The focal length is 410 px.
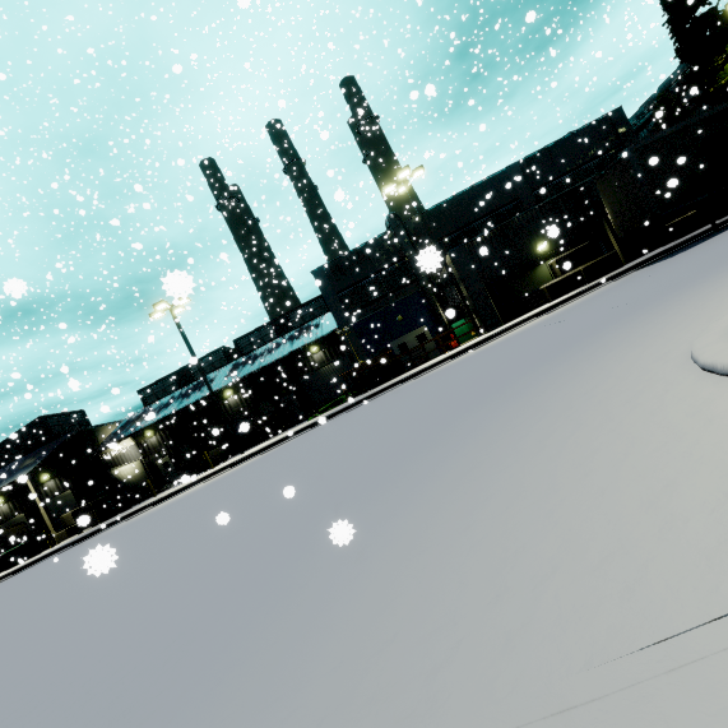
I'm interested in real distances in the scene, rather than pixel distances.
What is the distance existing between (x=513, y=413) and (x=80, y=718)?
3707 millimetres

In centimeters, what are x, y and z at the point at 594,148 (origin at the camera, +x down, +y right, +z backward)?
(-1537, 1656, -2993)

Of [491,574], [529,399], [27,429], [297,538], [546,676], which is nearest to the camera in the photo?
[546,676]

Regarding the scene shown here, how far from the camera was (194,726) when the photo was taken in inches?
61.0

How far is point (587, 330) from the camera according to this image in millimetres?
6981

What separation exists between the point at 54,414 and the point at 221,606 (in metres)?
44.2

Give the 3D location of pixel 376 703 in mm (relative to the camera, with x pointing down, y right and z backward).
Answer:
(1062, 40, -1231)

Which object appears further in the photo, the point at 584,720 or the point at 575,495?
the point at 575,495

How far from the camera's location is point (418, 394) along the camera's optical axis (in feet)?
34.1

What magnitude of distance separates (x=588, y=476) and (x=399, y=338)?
1157 inches

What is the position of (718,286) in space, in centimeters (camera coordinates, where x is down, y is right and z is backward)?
(-97, 451, -523)

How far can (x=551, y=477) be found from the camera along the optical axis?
218 cm

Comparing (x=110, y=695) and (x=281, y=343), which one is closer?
(x=110, y=695)

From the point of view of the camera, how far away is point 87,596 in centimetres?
532

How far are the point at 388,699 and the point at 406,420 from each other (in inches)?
230

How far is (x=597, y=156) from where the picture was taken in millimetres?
29920

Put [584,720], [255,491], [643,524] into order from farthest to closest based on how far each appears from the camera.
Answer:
[255,491], [643,524], [584,720]

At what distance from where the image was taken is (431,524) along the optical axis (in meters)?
2.32

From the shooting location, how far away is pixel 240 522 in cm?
523

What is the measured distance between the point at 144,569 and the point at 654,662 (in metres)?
5.88

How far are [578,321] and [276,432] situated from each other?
102 ft

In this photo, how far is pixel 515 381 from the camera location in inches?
214
